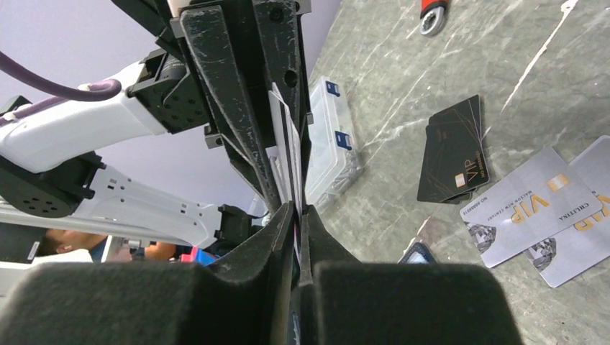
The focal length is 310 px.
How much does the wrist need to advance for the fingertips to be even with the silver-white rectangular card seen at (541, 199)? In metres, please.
0.042 m.
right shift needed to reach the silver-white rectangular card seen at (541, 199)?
Yes.
